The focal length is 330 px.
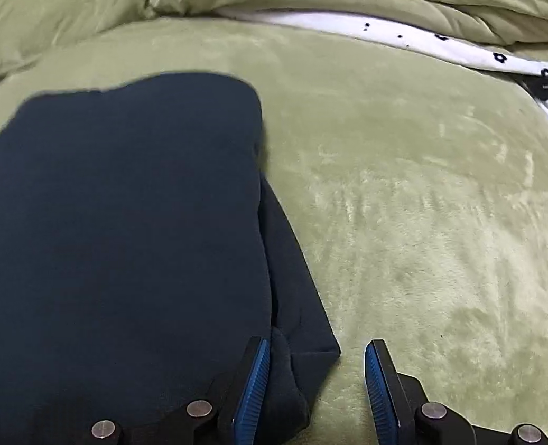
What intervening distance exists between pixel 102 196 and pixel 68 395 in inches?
4.17

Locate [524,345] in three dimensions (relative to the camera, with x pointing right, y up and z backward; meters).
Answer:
(0.160, -0.075, -0.153)

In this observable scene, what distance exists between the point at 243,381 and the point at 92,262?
10.0 cm

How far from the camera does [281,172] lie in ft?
0.783

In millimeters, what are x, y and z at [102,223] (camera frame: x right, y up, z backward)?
(-89, 2, -153)

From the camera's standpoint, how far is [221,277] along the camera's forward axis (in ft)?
0.447

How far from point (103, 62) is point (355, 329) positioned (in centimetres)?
50.1

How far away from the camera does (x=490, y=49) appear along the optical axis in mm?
413

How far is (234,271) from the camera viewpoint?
0.139 metres

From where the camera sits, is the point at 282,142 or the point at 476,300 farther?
the point at 282,142

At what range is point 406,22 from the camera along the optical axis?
1.417 feet

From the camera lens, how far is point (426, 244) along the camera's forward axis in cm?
20.0

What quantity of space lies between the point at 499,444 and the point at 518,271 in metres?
0.180

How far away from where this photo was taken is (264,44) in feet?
1.304

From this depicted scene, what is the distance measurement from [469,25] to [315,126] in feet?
1.322

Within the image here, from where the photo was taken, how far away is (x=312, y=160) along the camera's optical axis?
247 mm

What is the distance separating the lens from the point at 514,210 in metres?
0.221

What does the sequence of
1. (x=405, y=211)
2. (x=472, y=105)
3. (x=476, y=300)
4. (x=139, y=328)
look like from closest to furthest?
(x=139, y=328) < (x=476, y=300) < (x=405, y=211) < (x=472, y=105)

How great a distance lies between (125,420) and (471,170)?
300 mm

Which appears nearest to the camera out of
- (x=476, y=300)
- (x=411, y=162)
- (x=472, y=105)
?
(x=476, y=300)

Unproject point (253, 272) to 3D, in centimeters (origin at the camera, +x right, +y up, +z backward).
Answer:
(-0.9, -2.1, -13.9)

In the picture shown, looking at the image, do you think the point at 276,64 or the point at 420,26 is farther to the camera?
the point at 420,26

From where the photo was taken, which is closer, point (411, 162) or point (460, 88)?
point (411, 162)
